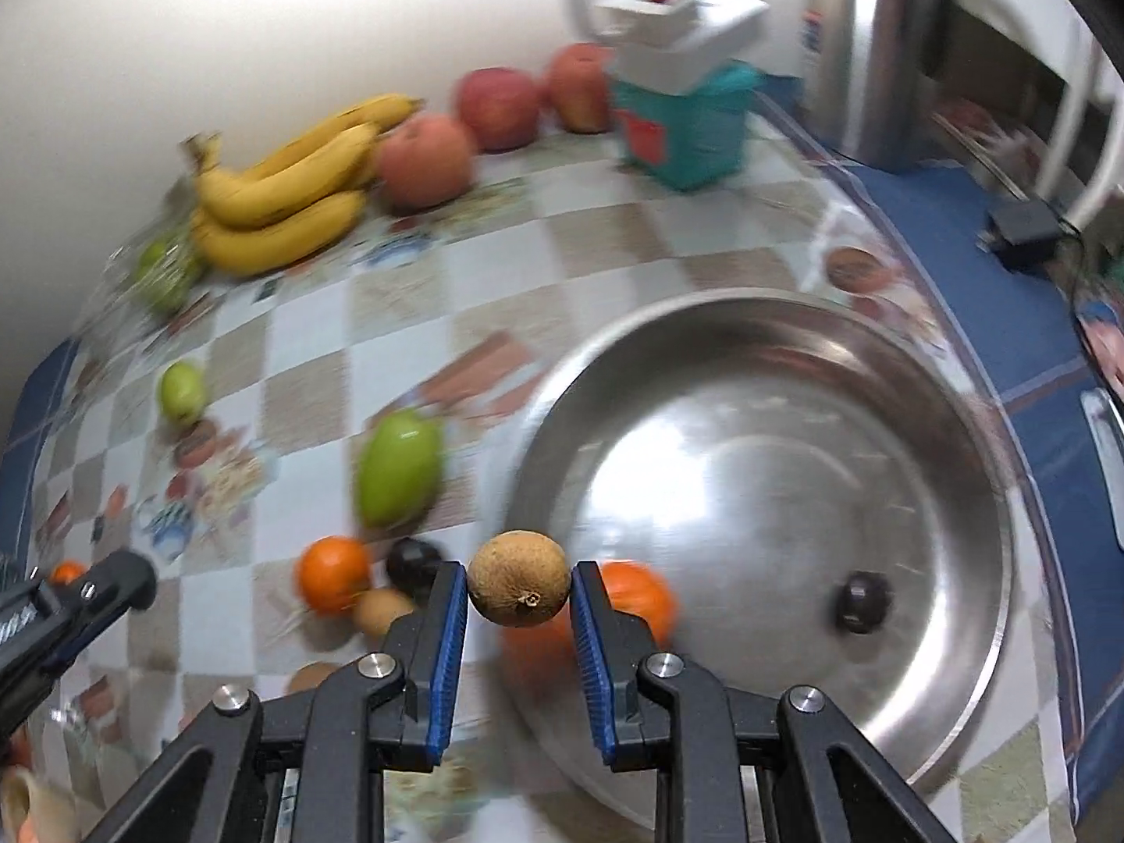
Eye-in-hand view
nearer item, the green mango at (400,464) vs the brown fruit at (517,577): The brown fruit
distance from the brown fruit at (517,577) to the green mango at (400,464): 10.3 centimeters
